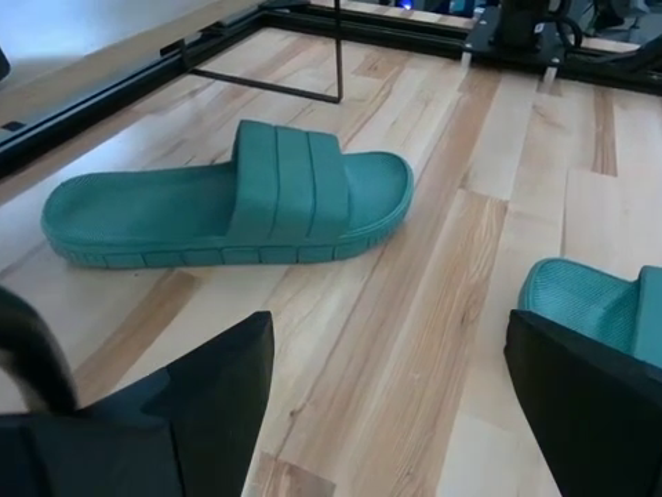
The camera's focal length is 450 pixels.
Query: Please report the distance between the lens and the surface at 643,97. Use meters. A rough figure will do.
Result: About 0.52 m from the camera.
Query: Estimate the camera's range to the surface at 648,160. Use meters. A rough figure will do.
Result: The camera is 0.42 m from the surface at 648,160.
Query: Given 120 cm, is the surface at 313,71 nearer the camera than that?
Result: yes
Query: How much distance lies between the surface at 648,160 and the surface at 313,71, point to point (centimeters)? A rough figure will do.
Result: ~39 cm
